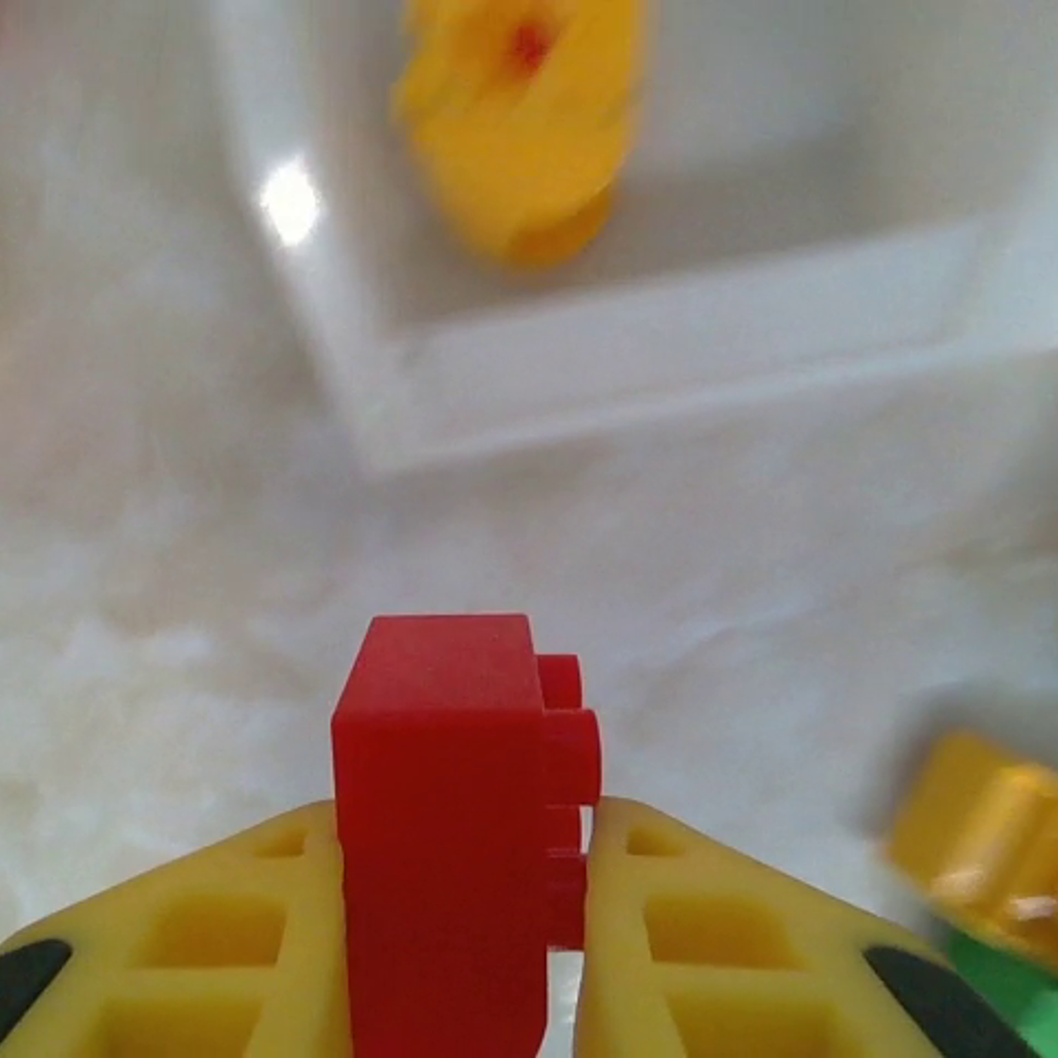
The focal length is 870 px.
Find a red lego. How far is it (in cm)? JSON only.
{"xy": [463, 732], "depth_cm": 7.6}
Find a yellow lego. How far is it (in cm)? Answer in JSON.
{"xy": [1017, 854], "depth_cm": 16.2}
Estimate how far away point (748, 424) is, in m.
0.183
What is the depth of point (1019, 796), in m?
0.162
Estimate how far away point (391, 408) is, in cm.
14.9
